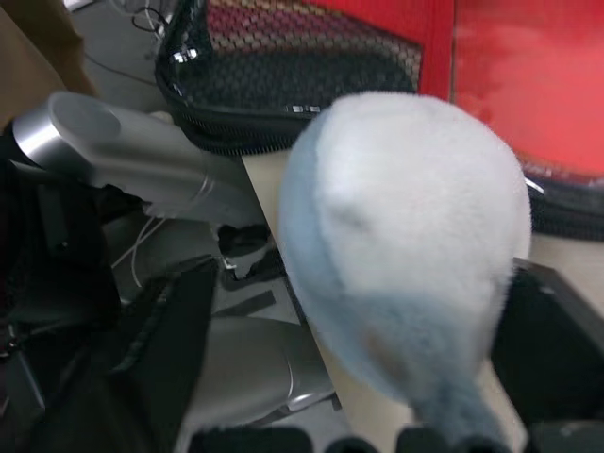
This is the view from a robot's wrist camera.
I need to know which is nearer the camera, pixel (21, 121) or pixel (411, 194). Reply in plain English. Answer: Between pixel (411, 194) and pixel (21, 121), the nearer to the camera turns out to be pixel (411, 194).
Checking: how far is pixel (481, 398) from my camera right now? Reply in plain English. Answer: Pixel (481, 398) is at a depth of 67mm.
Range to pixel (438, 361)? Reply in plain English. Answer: Seen from the camera, pixel (438, 361) lies at a depth of 69mm.
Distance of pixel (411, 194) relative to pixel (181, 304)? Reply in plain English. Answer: The direct distance between pixel (181, 304) and pixel (411, 194) works out to 53mm.
